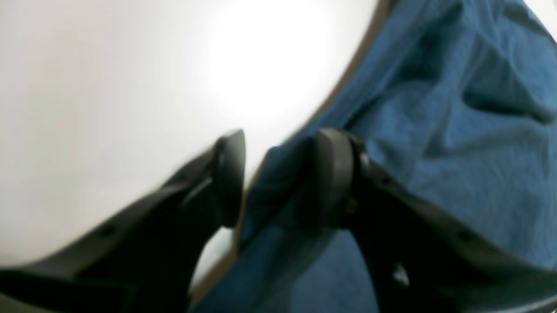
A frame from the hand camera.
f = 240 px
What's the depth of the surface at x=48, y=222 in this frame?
roughly 3.3 inches

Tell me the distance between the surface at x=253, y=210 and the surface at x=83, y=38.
roughly 3.6 inches

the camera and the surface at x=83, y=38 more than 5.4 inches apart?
no

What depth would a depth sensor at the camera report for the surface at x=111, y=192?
roughly 3.6 inches

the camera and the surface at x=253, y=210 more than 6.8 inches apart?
no

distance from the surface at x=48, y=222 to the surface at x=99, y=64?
roughly 2.4 inches

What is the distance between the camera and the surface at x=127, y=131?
roughly 3.6 inches

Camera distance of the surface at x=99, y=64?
roughly 3.3 inches

